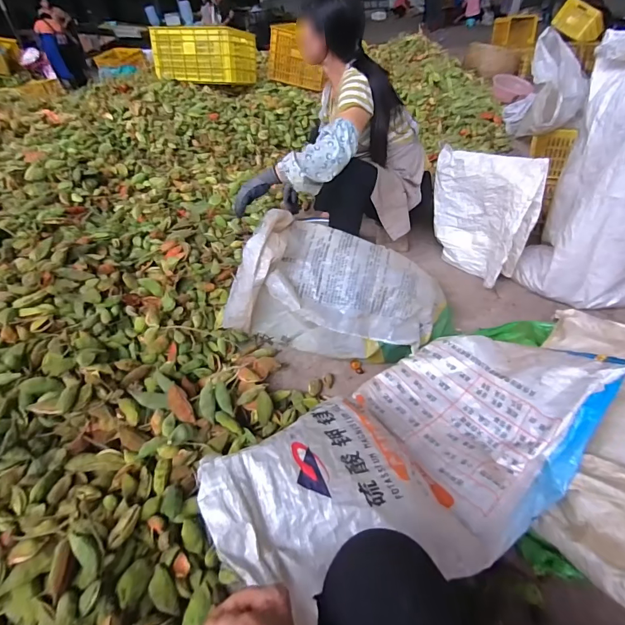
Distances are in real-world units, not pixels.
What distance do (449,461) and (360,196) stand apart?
91.5 centimetres

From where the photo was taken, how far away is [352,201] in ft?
4.463

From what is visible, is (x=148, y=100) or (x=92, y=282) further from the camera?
(x=148, y=100)

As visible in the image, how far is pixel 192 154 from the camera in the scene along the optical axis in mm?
2262

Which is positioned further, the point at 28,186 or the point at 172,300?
the point at 28,186

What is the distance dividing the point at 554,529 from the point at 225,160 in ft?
7.425

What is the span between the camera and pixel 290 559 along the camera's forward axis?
571 mm

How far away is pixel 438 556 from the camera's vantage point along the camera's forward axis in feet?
1.949

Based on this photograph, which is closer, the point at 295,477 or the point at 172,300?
the point at 295,477

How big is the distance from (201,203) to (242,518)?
169.8 centimetres

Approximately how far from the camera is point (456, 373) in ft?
3.185

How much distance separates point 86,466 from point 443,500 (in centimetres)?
77.8

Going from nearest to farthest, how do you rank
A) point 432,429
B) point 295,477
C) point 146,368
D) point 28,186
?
point 295,477 → point 432,429 → point 146,368 → point 28,186

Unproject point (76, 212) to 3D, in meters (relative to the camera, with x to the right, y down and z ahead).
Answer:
(-0.974, -0.419, 1.639)

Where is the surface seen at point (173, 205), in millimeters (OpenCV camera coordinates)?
(-667, -520, 1882)

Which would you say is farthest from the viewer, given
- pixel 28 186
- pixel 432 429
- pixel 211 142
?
pixel 211 142

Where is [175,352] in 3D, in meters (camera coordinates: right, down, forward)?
(-0.407, 0.117, 1.184)

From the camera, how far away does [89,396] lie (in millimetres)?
989

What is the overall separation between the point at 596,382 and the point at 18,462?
123.9 centimetres

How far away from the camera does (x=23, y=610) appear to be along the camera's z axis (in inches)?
27.63

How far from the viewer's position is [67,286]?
125.8 cm

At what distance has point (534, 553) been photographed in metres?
0.729

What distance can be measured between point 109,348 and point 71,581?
0.591 m
